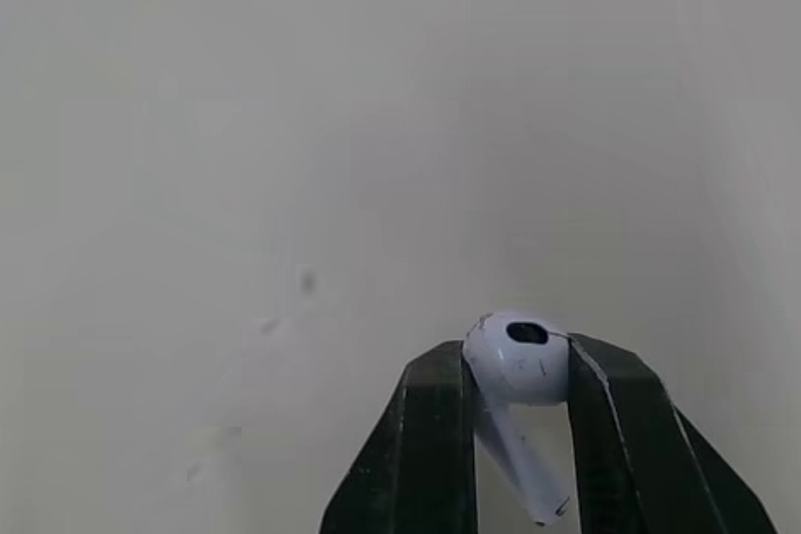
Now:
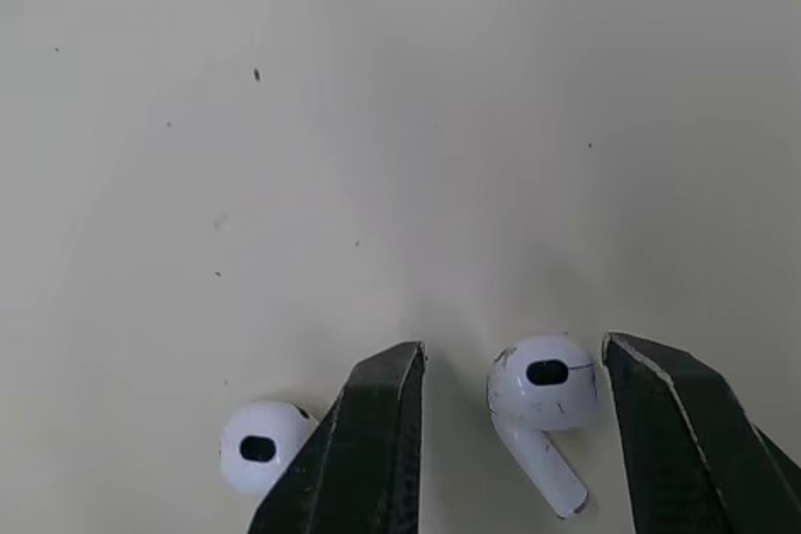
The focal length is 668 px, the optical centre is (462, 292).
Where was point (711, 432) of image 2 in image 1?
on the gripper
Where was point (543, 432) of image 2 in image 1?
moved
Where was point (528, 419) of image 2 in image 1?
moved
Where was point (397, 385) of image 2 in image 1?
on the gripper
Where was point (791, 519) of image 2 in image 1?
on the gripper
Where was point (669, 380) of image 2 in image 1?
on the gripper
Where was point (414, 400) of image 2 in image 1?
on the gripper
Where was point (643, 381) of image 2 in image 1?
on the gripper
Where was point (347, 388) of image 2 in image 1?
on the gripper
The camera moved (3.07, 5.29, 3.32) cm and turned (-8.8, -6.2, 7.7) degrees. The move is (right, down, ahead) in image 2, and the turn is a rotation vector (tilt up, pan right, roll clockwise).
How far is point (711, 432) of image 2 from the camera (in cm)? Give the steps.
In image 1: it moves with the camera, so can't triangulate
Depth by eye ≈ 6.8 cm
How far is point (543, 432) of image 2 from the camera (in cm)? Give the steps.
In image 1: it moved, so can't triangulate
Depth by eye ≈ 10.1 cm
